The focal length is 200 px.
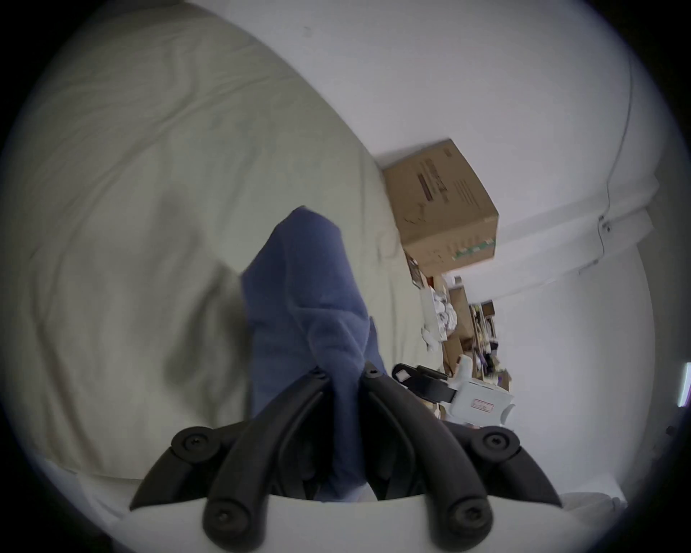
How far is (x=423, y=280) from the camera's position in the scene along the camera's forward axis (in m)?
1.29

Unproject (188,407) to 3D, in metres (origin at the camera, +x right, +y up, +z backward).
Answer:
(-0.158, -0.130, -0.138)

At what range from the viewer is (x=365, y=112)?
807 millimetres

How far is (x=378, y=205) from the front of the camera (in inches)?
36.20

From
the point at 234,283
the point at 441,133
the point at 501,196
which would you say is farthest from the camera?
the point at 501,196

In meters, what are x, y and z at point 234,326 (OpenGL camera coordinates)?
(-0.133, -0.059, -0.218)

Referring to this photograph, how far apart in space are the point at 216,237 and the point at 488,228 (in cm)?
104.9

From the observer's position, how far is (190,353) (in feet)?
0.54

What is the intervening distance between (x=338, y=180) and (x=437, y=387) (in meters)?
0.62

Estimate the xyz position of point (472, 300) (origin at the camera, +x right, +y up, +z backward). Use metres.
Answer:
(1.859, -0.330, -2.625)

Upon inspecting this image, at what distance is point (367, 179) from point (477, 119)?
2.581 feet

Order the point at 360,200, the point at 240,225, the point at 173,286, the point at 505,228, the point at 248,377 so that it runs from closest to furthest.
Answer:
the point at 173,286 < the point at 248,377 < the point at 240,225 < the point at 360,200 < the point at 505,228

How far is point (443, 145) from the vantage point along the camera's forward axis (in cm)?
95.6

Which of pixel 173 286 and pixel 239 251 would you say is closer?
pixel 173 286

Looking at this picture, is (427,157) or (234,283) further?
(427,157)

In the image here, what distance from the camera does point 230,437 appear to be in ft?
0.16

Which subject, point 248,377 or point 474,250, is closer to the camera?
point 248,377

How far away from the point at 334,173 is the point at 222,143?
0.40 metres

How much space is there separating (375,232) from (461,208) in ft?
1.47

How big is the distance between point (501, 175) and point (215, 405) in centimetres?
190.2

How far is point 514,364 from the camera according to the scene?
2177 mm

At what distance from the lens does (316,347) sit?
10.4cm

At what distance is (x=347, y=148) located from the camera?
2.725ft
